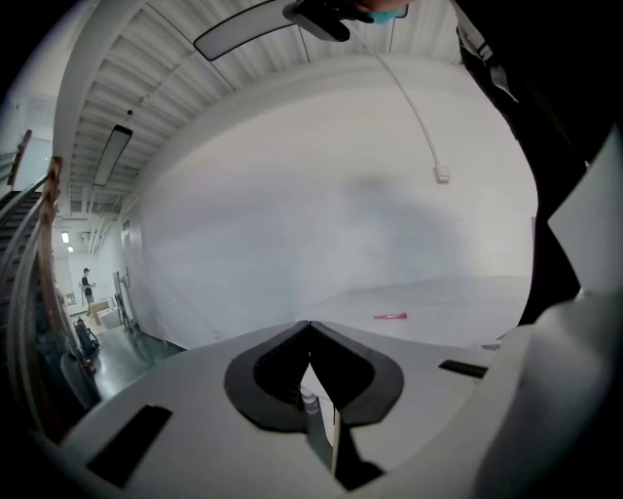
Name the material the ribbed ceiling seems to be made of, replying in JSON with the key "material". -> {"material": "metal"}
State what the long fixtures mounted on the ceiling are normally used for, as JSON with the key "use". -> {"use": "lighting the room"}
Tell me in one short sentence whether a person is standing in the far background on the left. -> Yes, a person is standing in the far background on the left.
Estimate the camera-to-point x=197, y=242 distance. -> approximately 100.2 cm
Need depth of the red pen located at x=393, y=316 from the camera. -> approximately 51.5 cm
